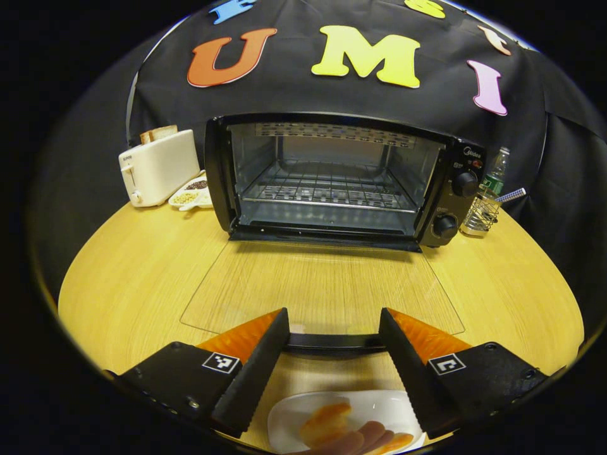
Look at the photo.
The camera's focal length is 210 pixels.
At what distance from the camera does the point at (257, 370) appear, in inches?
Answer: 3 inches.
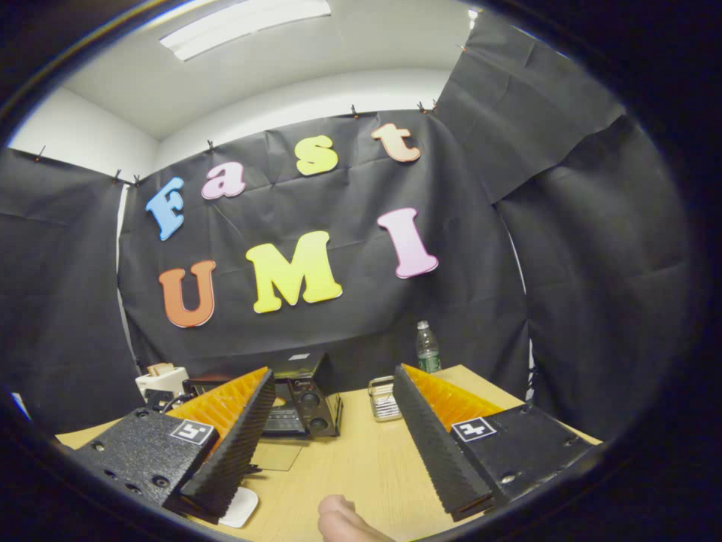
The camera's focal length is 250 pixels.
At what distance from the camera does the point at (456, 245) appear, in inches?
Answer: 36 inches.
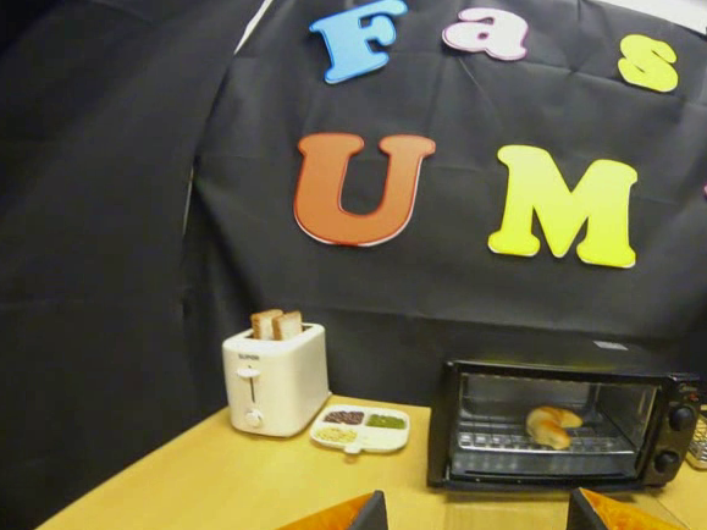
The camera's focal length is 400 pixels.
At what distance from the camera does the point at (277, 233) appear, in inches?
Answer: 33 inches.
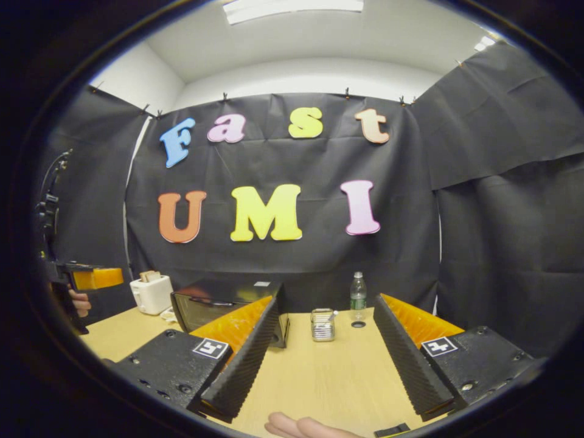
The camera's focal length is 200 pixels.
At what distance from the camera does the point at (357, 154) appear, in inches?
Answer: 38 inches.
